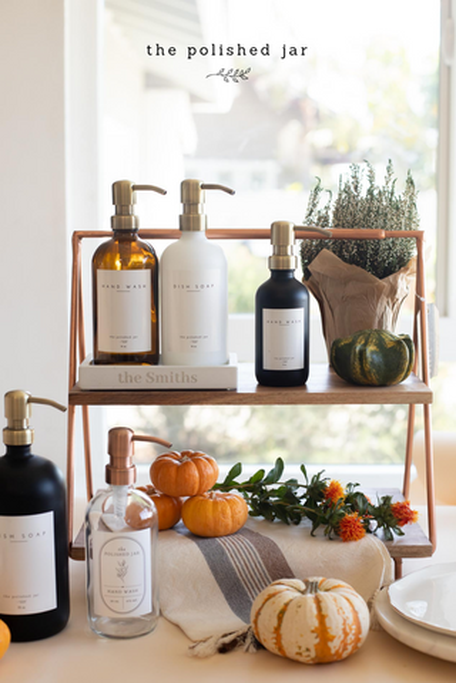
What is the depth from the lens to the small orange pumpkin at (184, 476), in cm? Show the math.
Edges: (149, 473), (218, 473)
Actual span across the view ~ 9.4 cm
Apparent span = 218 - 149 = 69 px
Focal length ~ 760 px
Distance from the camera = focal length * actual span / apparent span = 760 * 9.4 / 69 = 103.5 cm
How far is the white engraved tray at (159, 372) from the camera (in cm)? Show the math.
Edges: (78, 373), (237, 373)
Actual span across the view ~ 20.0 cm
Apparent span = 237 - 78 = 159 px
Distance from the camera = focal length * actual span / apparent span = 760 * 20.0 / 159 = 95.6 cm
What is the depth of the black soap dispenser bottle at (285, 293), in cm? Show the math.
Edges: (282, 221), (282, 386)
Actual span across the view ~ 21.1 cm
Apparent span = 386 - 221 = 165 px
Distance from the camera = focal length * actual span / apparent span = 760 * 21.1 / 165 = 97.2 cm
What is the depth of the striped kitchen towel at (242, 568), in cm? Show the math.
Edges: (159, 584), (393, 569)
Actual span across the view ~ 30.1 cm
Apparent span = sqrt((393 - 159)**2 + (584 - 569)**2) = 234 px
Distance from the camera = focal length * actual span / apparent span = 760 * 30.1 / 234 = 97.8 cm
